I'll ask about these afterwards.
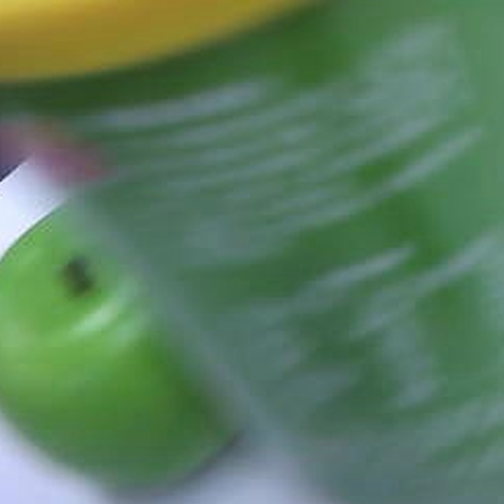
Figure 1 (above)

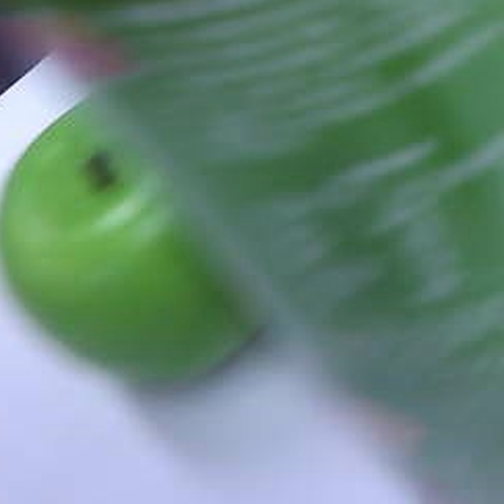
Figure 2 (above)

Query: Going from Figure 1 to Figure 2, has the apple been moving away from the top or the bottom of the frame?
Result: the bottom
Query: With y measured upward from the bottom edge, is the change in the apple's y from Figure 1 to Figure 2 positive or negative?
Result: positive
